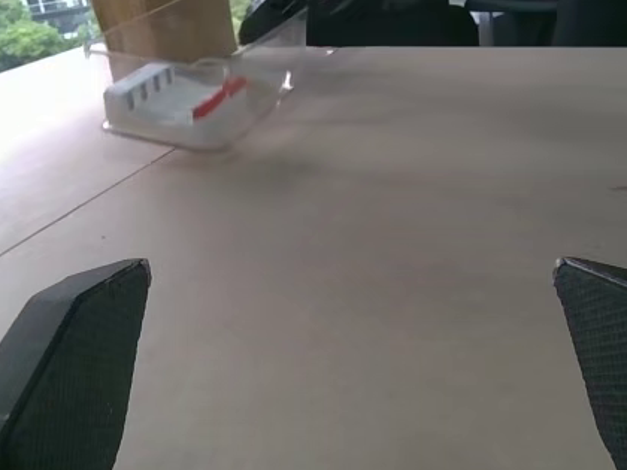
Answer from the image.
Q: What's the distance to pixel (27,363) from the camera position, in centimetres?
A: 6.4 centimetres
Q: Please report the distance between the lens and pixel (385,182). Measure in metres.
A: 0.341 metres
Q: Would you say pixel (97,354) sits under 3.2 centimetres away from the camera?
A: no
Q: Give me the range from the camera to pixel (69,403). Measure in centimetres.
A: 6.8 centimetres
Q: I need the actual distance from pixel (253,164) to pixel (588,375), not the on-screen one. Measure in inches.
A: 12.3 inches
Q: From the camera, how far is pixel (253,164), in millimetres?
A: 386 millimetres
